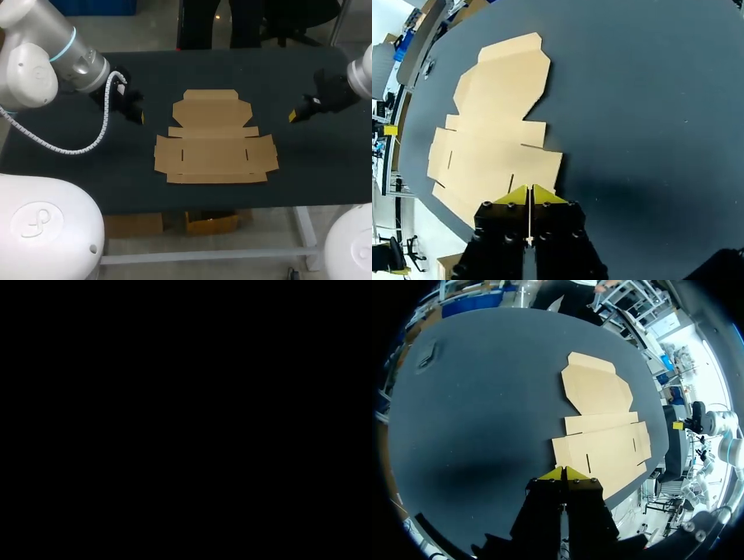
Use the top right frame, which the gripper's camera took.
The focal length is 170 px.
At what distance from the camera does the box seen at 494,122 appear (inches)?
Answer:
11.8
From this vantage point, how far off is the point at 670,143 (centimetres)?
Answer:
17.8
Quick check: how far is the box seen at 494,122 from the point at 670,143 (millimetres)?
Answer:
282
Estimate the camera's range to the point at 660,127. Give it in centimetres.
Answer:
18.7
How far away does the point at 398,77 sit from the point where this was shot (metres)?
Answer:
1.060
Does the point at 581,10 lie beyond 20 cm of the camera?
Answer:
yes
